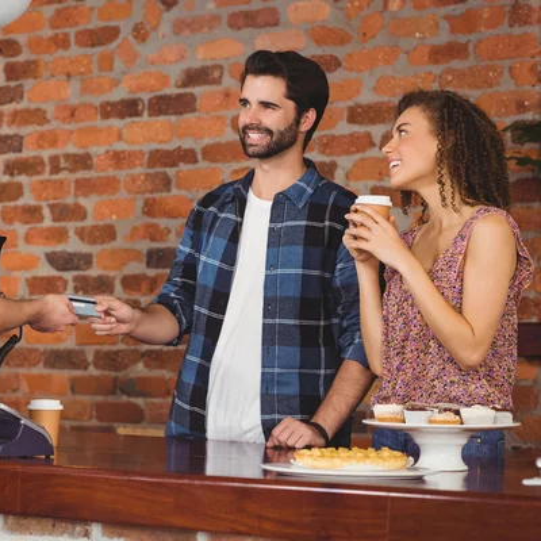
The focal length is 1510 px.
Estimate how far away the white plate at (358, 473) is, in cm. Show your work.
Endpoints: (262, 468), (434, 473)
Real size ≈ 28.9 cm
Apparent size = √((434 − 262)² + (473 − 468)²) = 172 px
Distance = focal length × real size ÷ apparent size = 1510 × 28.9 ÷ 172 = 253.7 cm
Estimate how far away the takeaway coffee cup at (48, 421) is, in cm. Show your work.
Endpoints: (54, 399), (54, 447)
Real size ≈ 9.8 cm
Apparent size = 447 − 399 = 48 px
Distance = focal length × real size ÷ apparent size = 1510 × 9.8 ÷ 48 = 308.3 cm
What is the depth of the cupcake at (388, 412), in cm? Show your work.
Endpoints: (372, 413), (404, 413)
Real size ≈ 5.6 cm
Apparent size = 404 − 372 = 32 px
Distance = focal length × real size ÷ apparent size = 1510 × 5.6 ÷ 32 = 264.2 cm
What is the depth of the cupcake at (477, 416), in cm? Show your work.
Endpoints: (460, 414), (495, 415)
Real size ≈ 6.1 cm
Apparent size = √((495 − 460)² + (415 − 414)²) = 35 px
Distance = focal length × real size ÷ apparent size = 1510 × 6.1 ÷ 35 = 263.2 cm
